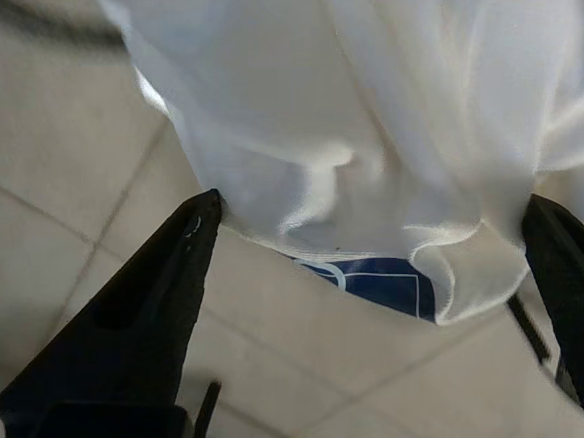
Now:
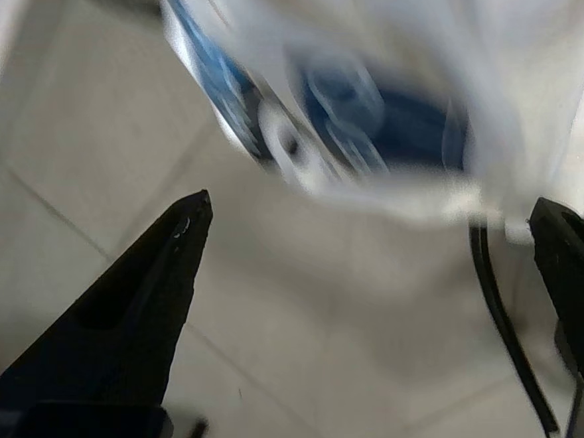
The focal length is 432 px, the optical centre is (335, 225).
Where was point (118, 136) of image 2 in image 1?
[80, 120]
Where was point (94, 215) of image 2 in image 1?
[71, 203]
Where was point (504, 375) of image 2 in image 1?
[495, 309]
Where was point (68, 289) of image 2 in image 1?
[59, 278]
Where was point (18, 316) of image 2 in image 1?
[12, 309]
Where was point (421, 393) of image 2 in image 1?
[419, 333]
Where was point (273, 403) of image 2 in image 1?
[279, 358]
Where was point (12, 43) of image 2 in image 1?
out of view
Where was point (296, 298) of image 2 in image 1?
[289, 261]
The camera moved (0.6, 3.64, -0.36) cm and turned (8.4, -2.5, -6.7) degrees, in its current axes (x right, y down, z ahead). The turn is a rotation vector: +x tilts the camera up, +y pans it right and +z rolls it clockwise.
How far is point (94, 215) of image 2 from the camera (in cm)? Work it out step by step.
Same point in image 1: (71, 203)
Lens distortion: small
Corrected for the turn = (71, 203) rotated by (-8.4, 2.5, 6.7) degrees = (97, 237)
Disparity in y = 237 - 215 = 22 px
Pixels from centre = 237 - 225 = 12 px
Depth = (focal length * move down - pixels from centre * move ahead) / disparity = (432 * 3.64 - 12 * (-0.36)) / 22 = (1572.48 - (-4.32)) / 22 = 1576.8 / 22 = 71.7 cm
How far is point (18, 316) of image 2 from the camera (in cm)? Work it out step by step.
Same point in image 1: (12, 309)
Lens distortion: small
Corrected for the turn = (12, 309) rotated by (-8.4, 2.5, 6.7) degrees = (19, 335)
Disparity in y = 335 - 316 = 19 px
Pixels from centre = 335 - 225 = 110 px
Depth = (focal length * move down - pixels from centre * move ahead) / disparity = (432 * 3.64 - 110 * (-0.36)) / 19 = (1572.48 - (-39.6)) / 19 = 1612.08 / 19 = 84.8 cm
